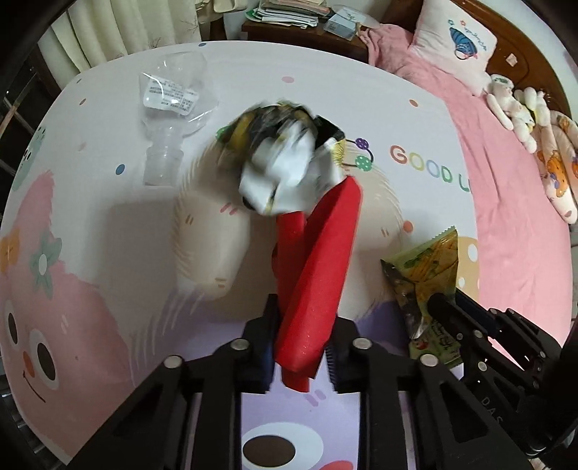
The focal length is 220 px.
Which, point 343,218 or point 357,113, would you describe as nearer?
point 343,218

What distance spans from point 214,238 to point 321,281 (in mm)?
79

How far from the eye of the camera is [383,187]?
6.26 inches

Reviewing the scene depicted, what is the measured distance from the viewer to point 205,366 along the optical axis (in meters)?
0.07

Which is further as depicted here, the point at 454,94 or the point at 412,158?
the point at 454,94

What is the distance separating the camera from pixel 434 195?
0.17 meters

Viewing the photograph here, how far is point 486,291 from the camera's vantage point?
0.34m

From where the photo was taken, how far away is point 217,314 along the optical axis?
0.398 feet

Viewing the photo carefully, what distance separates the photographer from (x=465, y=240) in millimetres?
167

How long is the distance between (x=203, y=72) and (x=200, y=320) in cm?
22.7

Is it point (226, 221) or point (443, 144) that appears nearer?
point (226, 221)

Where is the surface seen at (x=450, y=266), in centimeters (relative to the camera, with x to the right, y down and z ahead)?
(9.6, 1.3, 11.7)

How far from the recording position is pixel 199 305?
4.74 inches

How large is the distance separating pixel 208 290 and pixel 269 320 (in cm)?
5.3

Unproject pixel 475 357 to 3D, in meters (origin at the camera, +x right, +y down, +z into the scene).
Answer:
(0.097, 0.061, 0.081)

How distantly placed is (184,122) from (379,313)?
0.686 feet

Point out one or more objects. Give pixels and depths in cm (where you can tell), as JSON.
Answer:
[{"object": "red paper bag", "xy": [318, 275], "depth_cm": 8.4}, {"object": "clear plastic bottle", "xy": [170, 109]}]

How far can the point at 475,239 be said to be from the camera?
0.560ft
